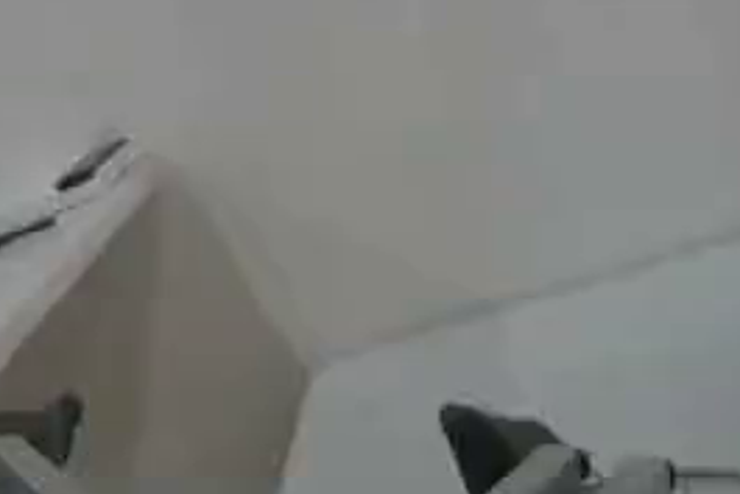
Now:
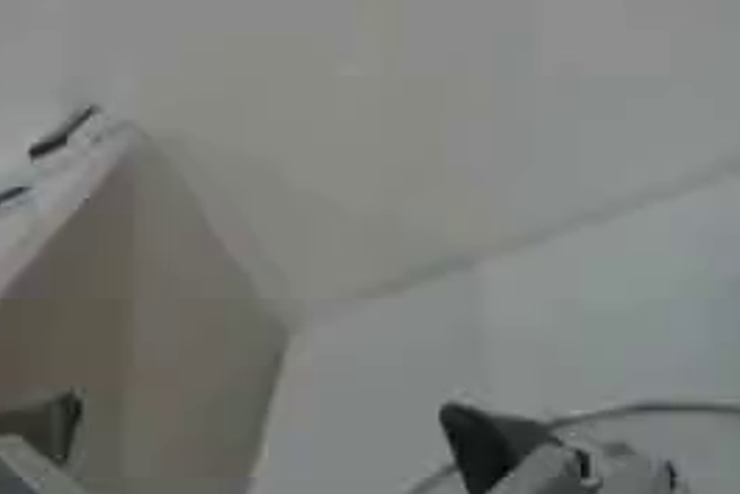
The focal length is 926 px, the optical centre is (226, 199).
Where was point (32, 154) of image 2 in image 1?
[59, 187]
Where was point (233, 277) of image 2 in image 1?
[254, 314]
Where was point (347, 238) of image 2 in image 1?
[371, 280]
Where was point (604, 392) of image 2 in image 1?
[633, 452]
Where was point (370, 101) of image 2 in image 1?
[398, 144]
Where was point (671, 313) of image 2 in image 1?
[702, 373]
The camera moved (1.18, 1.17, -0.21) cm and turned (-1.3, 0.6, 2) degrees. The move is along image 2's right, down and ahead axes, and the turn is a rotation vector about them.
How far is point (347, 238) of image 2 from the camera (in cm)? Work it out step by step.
In image 1: (371, 280)
Lens distortion: small
Without the rotation = (371, 280) rotated by (1.3, -0.6, -2) degrees = (363, 254)
Disparity in x = 363 - 347 = 16 px
Pixels from centre = 363 - 226 = 137 px
Depth = (focal length * move right - pixels from centre * move ahead) / disparity = (926 * 1.18 - 137 * (-0.21)) / 16 = (1092.68 - (-28.77)) / 16 = 1121.45 / 16 = 70.1 cm
